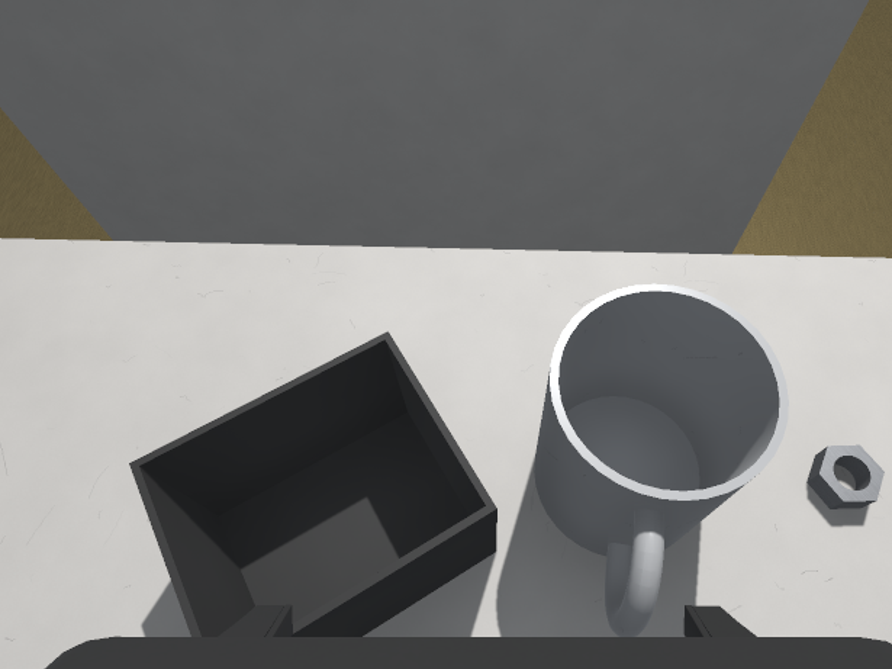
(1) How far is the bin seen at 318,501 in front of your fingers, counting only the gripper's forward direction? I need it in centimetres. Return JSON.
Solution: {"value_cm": 13.9}
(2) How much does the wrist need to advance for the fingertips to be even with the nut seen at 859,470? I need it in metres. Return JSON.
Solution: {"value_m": 0.141}
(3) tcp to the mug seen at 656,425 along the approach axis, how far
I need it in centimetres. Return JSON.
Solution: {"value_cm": 15.7}
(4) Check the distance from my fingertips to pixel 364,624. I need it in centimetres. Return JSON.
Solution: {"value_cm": 11.8}
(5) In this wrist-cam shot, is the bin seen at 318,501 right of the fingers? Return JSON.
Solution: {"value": false}
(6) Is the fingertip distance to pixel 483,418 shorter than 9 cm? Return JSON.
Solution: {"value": false}
